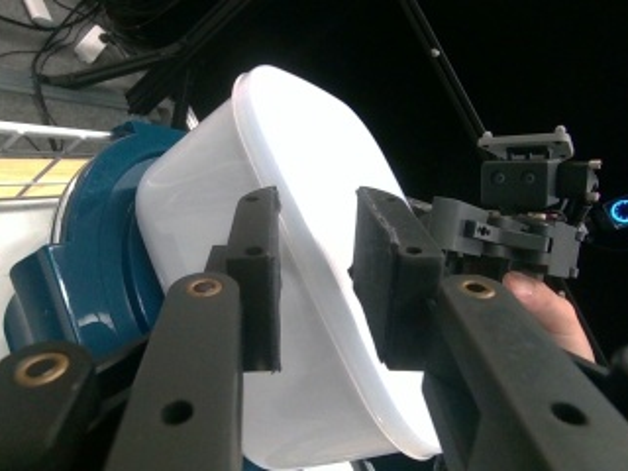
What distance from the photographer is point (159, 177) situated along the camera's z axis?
140 mm

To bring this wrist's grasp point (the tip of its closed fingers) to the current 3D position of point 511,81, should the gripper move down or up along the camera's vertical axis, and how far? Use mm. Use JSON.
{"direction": "up", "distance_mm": 405}

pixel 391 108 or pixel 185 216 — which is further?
pixel 391 108

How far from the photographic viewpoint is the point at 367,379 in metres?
0.12

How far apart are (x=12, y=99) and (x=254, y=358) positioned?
1578 mm

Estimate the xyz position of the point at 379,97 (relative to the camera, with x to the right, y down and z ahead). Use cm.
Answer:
(18.7, -39.8, 123.8)

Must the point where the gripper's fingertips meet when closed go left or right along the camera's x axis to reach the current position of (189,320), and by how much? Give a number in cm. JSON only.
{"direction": "left", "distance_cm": 2.2}

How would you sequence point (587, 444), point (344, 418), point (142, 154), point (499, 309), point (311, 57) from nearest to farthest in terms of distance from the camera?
point (587, 444)
point (499, 309)
point (344, 418)
point (142, 154)
point (311, 57)

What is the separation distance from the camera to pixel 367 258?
0.10 metres

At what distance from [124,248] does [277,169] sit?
66 millimetres

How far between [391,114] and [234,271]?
1.24 m

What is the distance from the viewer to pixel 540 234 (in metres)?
0.22

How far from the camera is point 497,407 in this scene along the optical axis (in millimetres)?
55

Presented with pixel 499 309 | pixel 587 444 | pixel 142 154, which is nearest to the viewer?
pixel 587 444

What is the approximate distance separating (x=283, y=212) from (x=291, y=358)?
1.57 inches

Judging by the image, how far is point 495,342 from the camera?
6.2 cm

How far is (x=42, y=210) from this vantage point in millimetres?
199

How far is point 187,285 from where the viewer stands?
73mm

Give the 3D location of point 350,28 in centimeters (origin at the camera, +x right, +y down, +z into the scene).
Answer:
(10.1, -58.9, 121.6)

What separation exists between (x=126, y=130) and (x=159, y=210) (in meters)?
0.06

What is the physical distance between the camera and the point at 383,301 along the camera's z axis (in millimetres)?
86

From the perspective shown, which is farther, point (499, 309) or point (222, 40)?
point (222, 40)

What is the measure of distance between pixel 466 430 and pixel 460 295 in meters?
0.02

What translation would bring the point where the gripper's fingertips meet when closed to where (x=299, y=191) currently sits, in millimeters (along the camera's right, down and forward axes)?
(-7, -14, 2)

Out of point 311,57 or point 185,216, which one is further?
point 311,57

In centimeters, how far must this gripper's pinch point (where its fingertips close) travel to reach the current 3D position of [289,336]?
2.7

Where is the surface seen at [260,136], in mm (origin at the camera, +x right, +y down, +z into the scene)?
(-15, -27, 116)
